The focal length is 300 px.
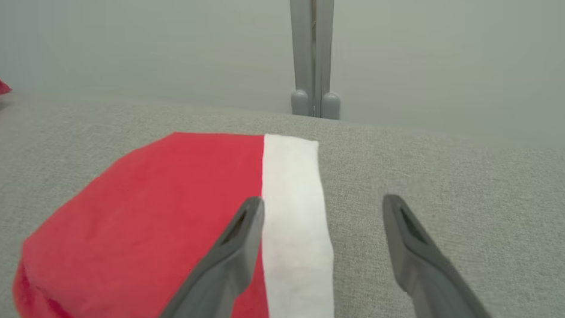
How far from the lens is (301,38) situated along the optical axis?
58.0 centimetres

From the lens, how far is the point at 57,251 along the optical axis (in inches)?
5.27

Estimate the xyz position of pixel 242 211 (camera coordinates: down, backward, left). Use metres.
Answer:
(0.018, -0.101, 0.013)

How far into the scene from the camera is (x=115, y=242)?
5.15 inches

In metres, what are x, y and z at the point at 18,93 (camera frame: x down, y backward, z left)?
(-0.096, -0.467, 0.388)

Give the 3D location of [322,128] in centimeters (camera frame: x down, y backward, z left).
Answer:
(-3.5, -35.3, -4.8)

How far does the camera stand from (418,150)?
0.311 meters

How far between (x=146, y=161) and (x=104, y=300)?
7.0cm

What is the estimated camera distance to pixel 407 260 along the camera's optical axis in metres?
0.078

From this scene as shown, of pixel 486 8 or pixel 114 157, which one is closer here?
pixel 114 157

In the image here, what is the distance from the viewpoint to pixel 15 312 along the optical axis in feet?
0.673

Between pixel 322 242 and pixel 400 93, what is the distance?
0.549 metres

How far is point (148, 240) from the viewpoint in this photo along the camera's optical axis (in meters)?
0.129

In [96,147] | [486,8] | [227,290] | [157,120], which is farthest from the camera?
[486,8]

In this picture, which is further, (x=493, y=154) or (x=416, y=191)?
(x=493, y=154)

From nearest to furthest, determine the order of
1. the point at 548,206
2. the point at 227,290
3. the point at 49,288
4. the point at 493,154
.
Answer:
the point at 227,290
the point at 49,288
the point at 548,206
the point at 493,154

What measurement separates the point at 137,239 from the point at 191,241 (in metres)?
0.026

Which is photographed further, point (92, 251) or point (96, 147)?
point (96, 147)

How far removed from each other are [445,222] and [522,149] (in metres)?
0.164

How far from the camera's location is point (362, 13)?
517 mm

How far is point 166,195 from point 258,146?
0.049 meters

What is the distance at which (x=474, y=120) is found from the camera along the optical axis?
1.878 feet

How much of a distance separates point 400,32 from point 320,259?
1.698 feet
